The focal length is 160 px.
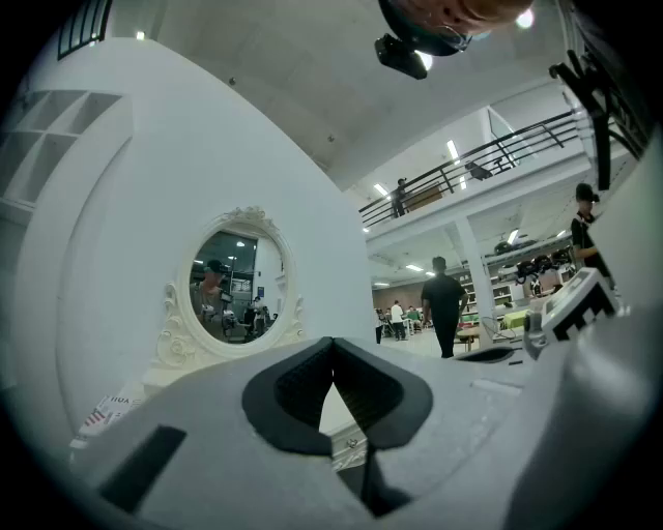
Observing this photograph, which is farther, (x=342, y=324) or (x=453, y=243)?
(x=453, y=243)

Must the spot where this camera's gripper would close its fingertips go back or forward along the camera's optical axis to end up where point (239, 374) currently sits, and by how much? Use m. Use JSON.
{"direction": "back", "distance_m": 0.051}

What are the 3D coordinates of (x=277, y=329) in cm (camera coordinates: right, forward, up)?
(-25.5, 67.5, -31.6)

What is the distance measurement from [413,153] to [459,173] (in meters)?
1.84

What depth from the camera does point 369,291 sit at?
134.5 centimetres

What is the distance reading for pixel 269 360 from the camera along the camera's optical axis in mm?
73

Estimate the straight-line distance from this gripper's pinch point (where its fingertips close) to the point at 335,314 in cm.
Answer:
92.1

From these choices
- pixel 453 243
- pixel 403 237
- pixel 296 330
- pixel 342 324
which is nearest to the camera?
pixel 296 330

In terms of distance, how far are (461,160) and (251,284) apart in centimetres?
475.8

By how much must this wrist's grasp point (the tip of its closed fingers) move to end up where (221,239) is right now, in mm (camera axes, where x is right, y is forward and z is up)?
(-519, 522, 158)

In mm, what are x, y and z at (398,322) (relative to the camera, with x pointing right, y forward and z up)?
(2635, 5676, -2386)

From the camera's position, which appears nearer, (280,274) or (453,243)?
(280,274)

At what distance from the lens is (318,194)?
1.21 meters

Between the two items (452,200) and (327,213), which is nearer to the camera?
(327,213)

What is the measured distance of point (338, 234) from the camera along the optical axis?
124.4 cm

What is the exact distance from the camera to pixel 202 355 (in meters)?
0.44

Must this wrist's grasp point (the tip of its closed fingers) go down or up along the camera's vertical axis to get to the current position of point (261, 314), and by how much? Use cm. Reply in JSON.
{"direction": "down", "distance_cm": 19.2}

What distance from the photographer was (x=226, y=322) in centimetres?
56.2

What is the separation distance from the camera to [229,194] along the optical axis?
667mm

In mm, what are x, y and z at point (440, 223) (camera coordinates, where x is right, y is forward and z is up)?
(2126, 2637, 766)

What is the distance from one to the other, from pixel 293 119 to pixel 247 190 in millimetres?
4252

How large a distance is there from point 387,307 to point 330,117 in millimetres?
6786

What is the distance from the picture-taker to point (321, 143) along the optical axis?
156.18 inches

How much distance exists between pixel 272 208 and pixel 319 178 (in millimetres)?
667

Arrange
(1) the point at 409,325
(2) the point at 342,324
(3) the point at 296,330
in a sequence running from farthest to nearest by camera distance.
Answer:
(1) the point at 409,325
(2) the point at 342,324
(3) the point at 296,330

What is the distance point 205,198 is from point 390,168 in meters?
5.33

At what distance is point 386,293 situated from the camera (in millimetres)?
6187
